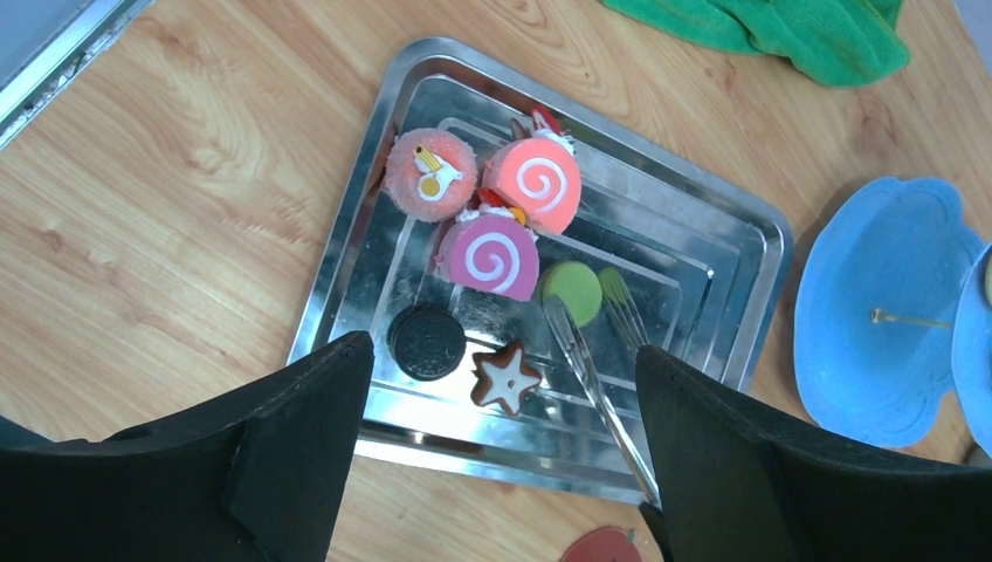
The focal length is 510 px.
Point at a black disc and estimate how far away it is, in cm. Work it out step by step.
Position in the image: (425, 330)
Opposite edges: (390, 350), (465, 335)
Size in pixels = √((465 - 390)² + (350 - 335)²) = 76 px
True size ≈ 4.8 cm
Distance = focal length · true size / size in pixels = 510 · 4.8 / 76 = 32.2 cm
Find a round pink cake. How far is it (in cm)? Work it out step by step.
Position in the image: (432, 207)
Opposite edges: (389, 153), (472, 195)
Size in pixels = √((472 - 389)² + (195 - 153)²) = 93 px
True size ≈ 5.2 cm
Distance = focal length · true size / size in pixels = 510 · 5.2 / 93 = 28.5 cm
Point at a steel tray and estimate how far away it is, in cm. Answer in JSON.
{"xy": [694, 239], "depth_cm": 39.4}
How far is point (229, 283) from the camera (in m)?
0.286
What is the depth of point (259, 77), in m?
0.279
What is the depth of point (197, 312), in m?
0.282
